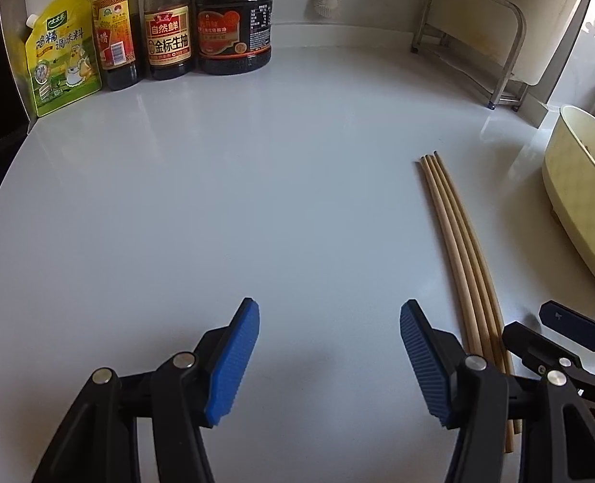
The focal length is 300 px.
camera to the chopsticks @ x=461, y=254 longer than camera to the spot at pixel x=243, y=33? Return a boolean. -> False
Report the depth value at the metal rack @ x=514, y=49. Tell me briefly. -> 24.6 cm.
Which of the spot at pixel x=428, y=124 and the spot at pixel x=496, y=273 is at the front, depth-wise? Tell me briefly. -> Looks like the spot at pixel x=496, y=273.
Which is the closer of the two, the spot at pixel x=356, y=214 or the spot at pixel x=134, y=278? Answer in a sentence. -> The spot at pixel x=134, y=278 is nearer.
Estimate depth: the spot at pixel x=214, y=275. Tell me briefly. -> 16.8 cm or so.
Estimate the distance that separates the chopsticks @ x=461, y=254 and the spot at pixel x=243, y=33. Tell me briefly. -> Somewhere around 33.1 cm.
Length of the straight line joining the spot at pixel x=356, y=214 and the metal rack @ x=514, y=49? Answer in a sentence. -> It's about 34.1 cm.
